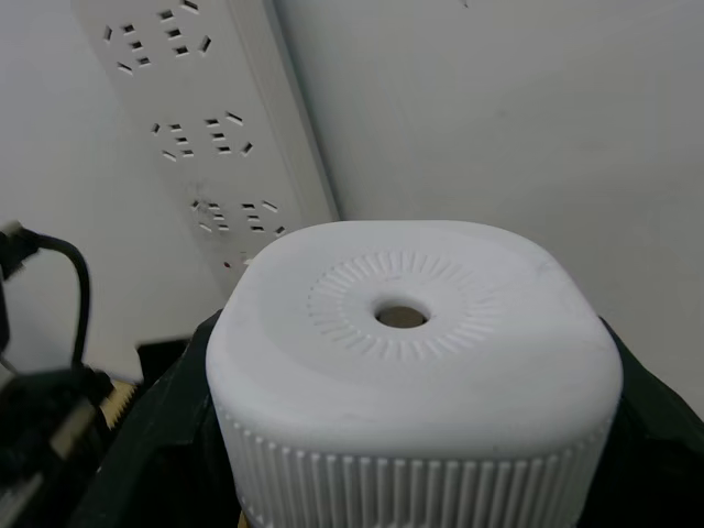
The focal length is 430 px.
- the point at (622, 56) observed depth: 5.6 inches.
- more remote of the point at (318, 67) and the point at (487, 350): The point at (318, 67).
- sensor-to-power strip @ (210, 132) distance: 8.0 inches.
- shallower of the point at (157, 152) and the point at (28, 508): The point at (28, 508).
